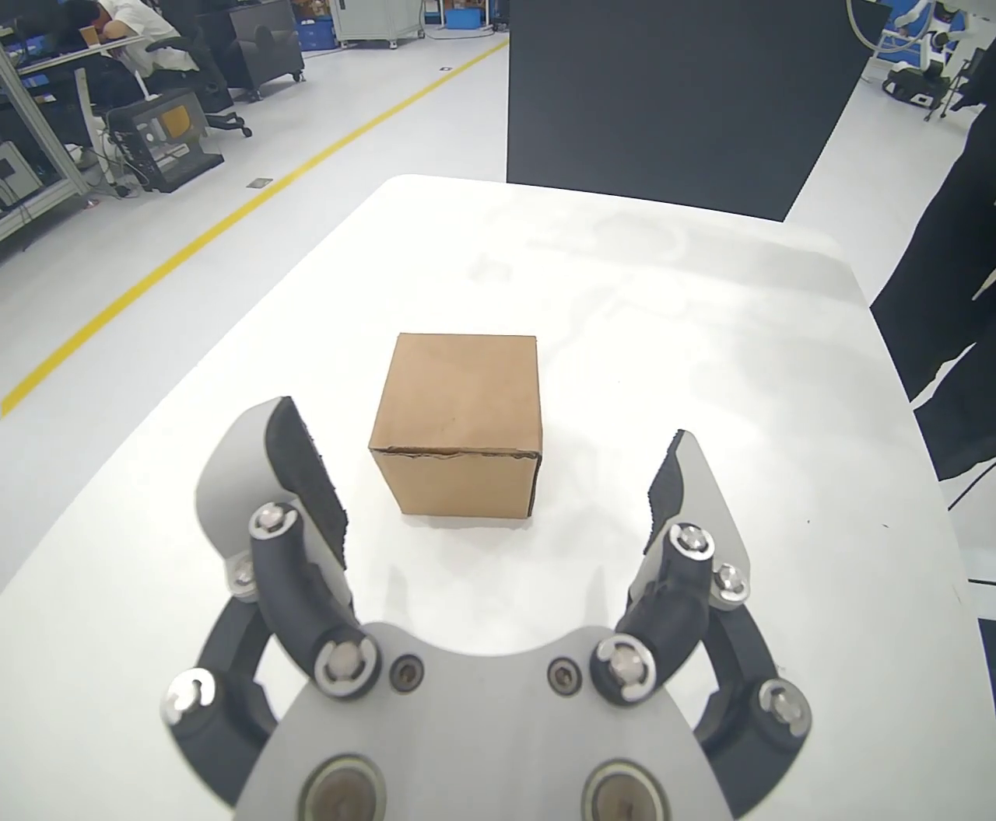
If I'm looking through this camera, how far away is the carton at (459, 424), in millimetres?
181 mm

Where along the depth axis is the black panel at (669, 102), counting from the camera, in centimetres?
77.9 cm

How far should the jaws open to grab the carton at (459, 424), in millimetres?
82 mm

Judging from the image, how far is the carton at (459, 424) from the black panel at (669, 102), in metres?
1.010 m

